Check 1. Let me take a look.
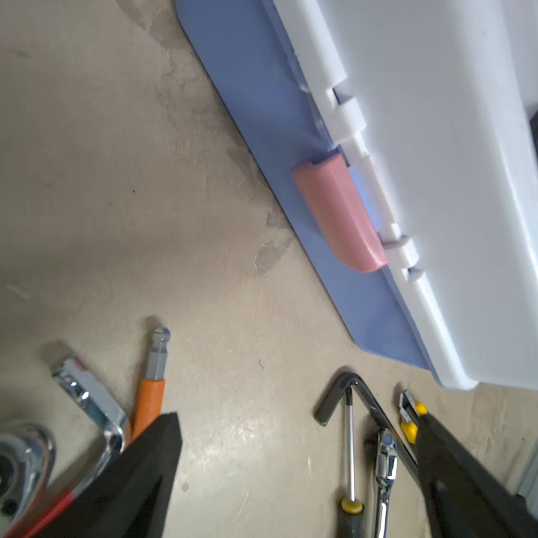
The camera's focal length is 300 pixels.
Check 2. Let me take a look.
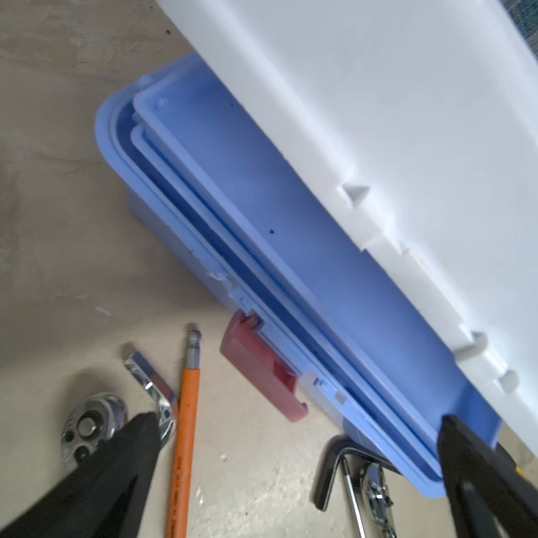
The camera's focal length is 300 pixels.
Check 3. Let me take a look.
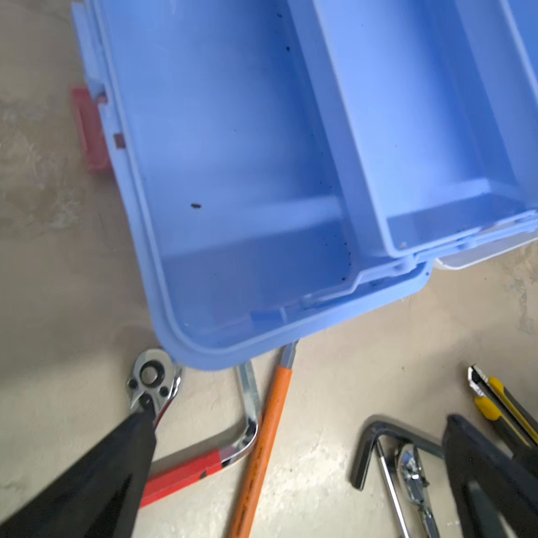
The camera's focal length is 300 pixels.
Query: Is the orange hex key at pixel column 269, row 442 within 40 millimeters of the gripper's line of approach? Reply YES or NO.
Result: NO
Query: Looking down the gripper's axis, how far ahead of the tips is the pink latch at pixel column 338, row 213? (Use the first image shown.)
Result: 65 millimeters or so.
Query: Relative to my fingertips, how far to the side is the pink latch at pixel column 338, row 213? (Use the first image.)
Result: 20 millimeters to the right to line up with the pink latch at pixel column 338, row 213.
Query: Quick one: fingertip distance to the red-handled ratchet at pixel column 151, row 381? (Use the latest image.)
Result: Something like 98 millimeters.
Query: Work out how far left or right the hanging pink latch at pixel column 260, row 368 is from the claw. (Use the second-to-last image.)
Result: It comes to 16 millimeters to the left.
